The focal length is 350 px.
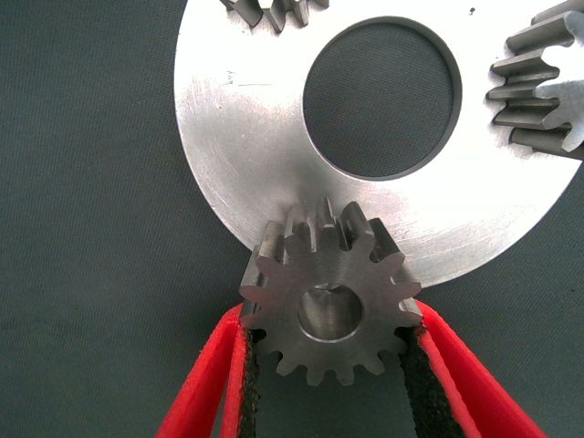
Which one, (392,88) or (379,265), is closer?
(379,265)

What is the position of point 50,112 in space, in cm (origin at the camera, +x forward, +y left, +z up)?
(12.8, 9.0, 4.2)

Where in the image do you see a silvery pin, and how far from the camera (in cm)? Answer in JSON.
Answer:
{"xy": [328, 313], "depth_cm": 9.0}

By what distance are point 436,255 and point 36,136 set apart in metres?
0.156

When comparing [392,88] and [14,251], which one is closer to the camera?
[392,88]

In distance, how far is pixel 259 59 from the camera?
11.2 cm

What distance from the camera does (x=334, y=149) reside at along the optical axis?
0.407 ft

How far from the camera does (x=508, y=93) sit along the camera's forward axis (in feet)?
0.323

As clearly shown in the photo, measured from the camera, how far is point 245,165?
0.123 metres

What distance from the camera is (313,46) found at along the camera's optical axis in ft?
0.361

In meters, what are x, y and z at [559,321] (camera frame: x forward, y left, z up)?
(0.137, -0.105, -0.038)

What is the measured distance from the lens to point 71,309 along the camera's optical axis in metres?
0.153

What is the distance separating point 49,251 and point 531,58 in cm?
18.0

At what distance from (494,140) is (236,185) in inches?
3.45

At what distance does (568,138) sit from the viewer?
8.8 cm

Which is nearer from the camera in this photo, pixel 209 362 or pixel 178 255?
pixel 209 362

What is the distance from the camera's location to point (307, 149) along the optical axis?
0.120m
